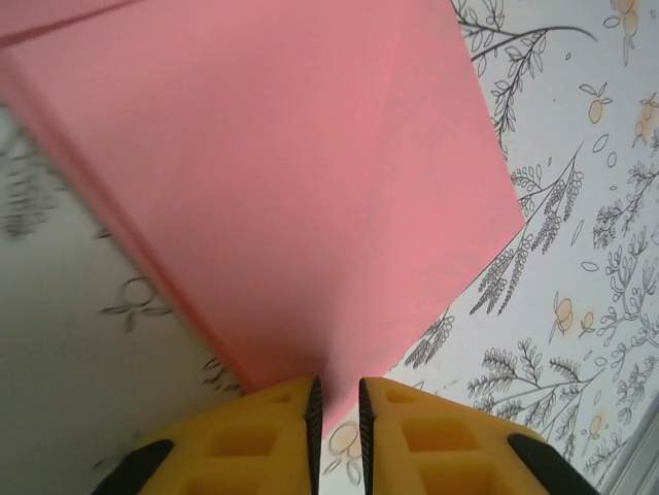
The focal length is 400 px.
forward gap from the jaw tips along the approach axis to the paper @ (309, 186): 1.6 cm
